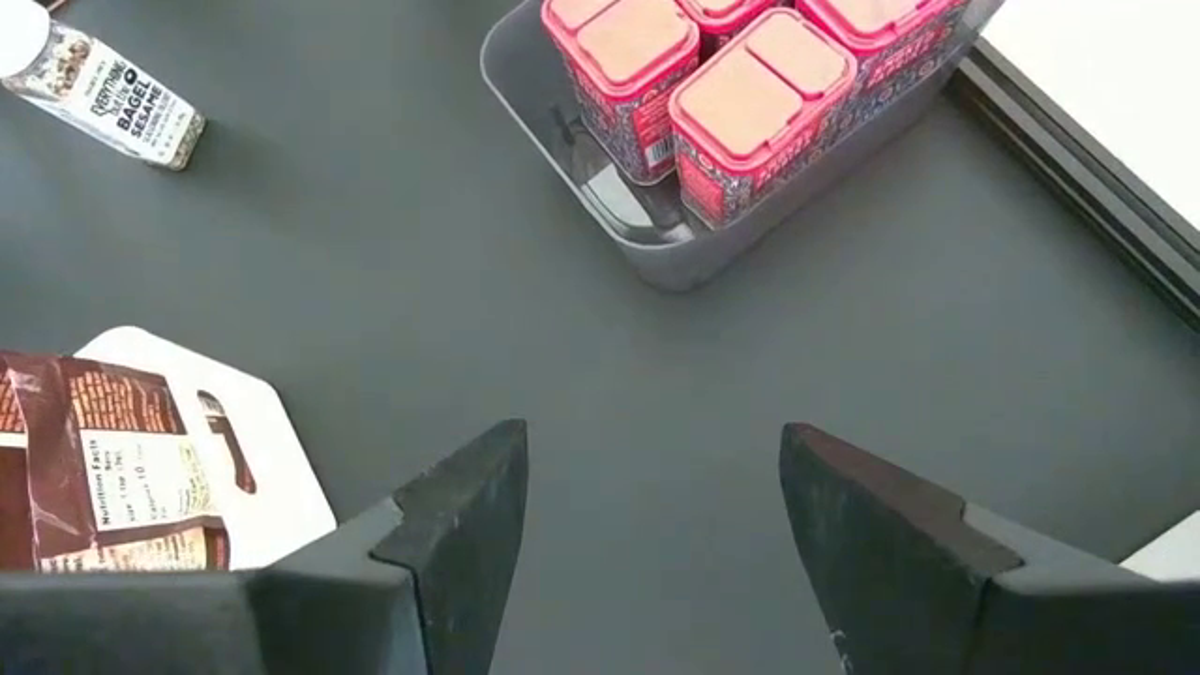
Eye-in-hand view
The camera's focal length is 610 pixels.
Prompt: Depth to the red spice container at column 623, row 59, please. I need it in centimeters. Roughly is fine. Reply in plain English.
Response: The distance from the camera to the red spice container at column 623, row 59 is 25 centimetres.

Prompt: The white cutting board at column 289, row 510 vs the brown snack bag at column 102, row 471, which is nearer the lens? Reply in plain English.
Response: In this photo, of the white cutting board at column 289, row 510 and the brown snack bag at column 102, row 471, the one closer to the camera is the brown snack bag.

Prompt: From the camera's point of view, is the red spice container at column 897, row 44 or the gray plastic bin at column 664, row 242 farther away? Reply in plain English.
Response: Given the gray plastic bin at column 664, row 242 and the red spice container at column 897, row 44, the farther one from the lens is the gray plastic bin.

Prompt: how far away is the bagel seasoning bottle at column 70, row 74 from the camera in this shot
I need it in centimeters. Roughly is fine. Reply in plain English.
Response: The bagel seasoning bottle at column 70, row 74 is at a depth of 32 centimetres.

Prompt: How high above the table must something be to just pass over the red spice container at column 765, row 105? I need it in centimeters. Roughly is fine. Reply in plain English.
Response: The top of the red spice container at column 765, row 105 is 9 centimetres above the table.

